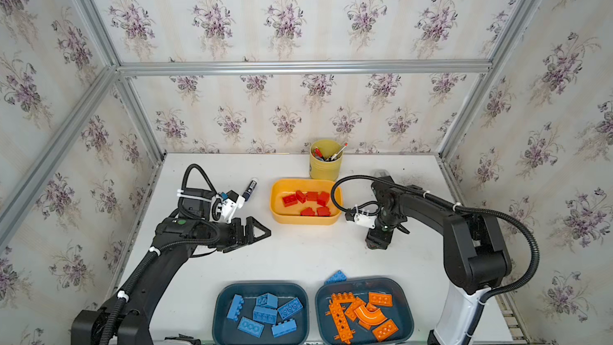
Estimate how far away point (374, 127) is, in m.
1.199
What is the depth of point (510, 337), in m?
0.804
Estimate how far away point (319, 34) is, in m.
0.934
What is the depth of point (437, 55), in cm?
98.7
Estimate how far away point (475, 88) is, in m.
1.051
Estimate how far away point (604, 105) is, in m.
0.669
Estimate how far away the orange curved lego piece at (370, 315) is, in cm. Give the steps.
Physical size ≈ 8.5 cm
Endpoints: (354, 311), (386, 319)
Size in pixels = √((386 − 354)² + (319 − 311)²) = 33 px
Focal length ≈ 300 px
Depth = focal length × physical size ÷ size in pixels = 300 × 8.5 ÷ 33 = 77.3 cm
